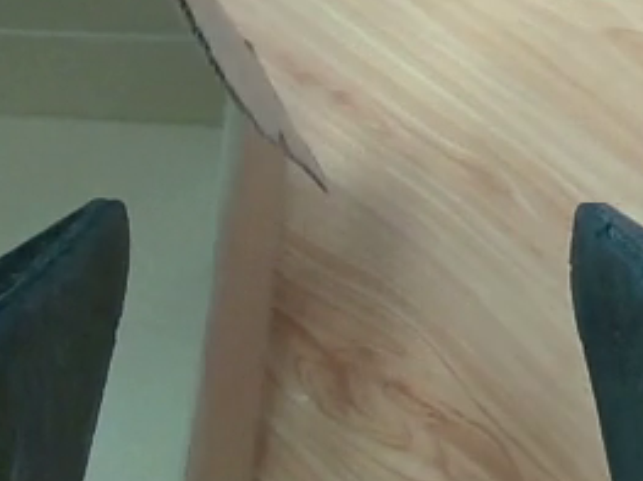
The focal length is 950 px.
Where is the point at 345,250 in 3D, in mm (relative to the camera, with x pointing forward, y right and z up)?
(345, 9, -3)

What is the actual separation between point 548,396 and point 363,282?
0.241 feet

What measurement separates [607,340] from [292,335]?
0.214m

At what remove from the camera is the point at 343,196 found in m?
0.351

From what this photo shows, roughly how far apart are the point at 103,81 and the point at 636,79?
19.9 cm

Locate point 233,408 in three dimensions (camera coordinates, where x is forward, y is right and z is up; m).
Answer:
(0.298, -0.026, -0.050)

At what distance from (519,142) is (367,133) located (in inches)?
2.24

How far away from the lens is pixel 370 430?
32.7 cm

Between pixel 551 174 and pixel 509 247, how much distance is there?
1.28 inches

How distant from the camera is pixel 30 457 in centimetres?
11.2

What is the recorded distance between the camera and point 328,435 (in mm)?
328

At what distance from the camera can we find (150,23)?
25.8cm

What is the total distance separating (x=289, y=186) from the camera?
353 mm

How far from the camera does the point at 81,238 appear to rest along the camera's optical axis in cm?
12.8

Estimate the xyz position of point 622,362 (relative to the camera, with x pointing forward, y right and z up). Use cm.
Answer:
(12.3, 3.8, -1.5)

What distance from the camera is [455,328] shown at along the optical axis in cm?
33.5

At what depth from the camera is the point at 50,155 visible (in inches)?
13.92

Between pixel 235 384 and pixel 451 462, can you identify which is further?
pixel 451 462

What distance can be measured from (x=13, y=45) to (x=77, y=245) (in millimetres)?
181
